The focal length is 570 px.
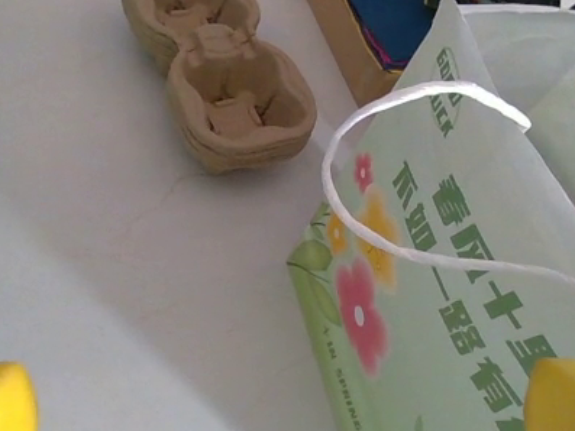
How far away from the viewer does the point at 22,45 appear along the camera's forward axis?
47.0cm

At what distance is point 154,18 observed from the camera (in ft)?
1.449

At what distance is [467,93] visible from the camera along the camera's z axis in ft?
0.577

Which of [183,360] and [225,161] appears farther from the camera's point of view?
[225,161]

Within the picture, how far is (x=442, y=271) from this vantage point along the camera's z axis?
0.245 meters

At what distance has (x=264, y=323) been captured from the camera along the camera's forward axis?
0.413 m

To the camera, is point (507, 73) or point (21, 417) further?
point (507, 73)

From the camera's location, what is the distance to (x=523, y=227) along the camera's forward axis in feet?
0.650

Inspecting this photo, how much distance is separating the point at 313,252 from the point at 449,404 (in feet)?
0.511

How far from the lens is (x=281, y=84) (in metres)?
0.449

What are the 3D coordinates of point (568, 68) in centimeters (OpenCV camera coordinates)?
(14.9, -7.8, 30.0)

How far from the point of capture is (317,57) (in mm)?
571

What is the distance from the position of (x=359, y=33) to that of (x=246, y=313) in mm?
274

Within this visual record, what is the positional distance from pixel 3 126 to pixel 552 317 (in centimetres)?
39.9

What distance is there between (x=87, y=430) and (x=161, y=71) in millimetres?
282

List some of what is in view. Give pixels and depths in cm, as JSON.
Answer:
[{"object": "bag", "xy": [458, 310], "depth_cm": 23.9}, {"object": "brown pulp cup carrier", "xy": [219, 64], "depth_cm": 44.4}]

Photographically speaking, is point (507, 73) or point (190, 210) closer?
point (507, 73)

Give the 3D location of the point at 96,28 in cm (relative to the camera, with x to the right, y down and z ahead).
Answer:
(-17.5, -17.1, 50.5)
